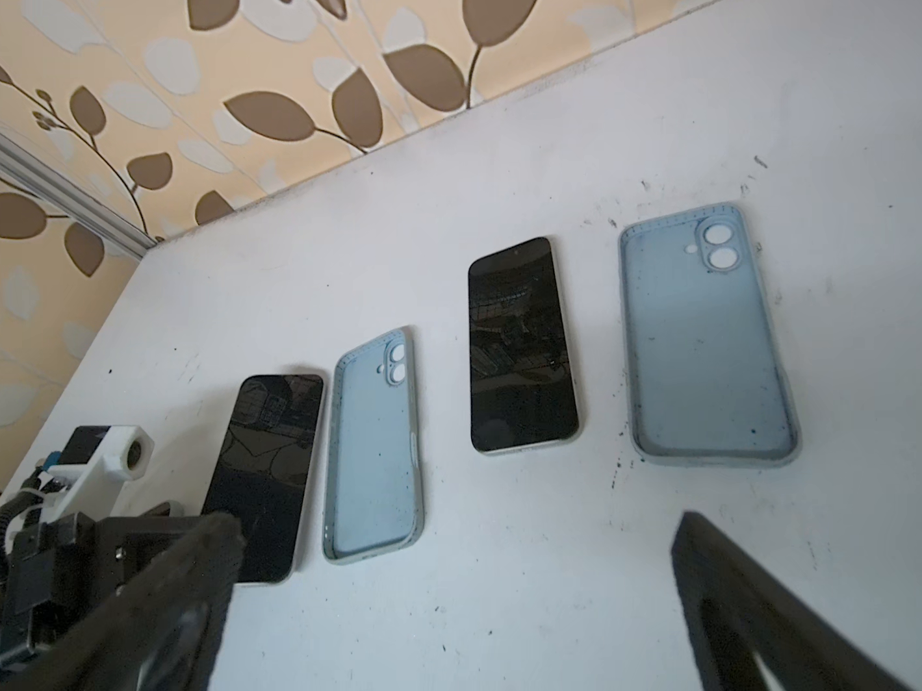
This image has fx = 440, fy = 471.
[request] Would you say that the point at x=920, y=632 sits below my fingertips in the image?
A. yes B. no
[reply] A
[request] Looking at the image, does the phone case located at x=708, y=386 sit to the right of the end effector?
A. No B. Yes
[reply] B
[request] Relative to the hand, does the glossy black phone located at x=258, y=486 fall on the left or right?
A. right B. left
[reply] B
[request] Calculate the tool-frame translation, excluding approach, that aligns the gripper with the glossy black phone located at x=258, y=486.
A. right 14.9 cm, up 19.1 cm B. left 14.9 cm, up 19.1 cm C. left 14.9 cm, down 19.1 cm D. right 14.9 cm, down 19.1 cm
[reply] C
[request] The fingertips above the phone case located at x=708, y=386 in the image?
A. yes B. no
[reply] B
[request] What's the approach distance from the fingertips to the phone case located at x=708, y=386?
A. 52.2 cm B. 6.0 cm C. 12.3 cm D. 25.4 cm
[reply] C
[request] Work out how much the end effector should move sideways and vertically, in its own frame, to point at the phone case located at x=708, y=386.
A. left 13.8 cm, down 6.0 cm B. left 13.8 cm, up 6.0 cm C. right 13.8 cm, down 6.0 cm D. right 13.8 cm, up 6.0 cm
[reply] C
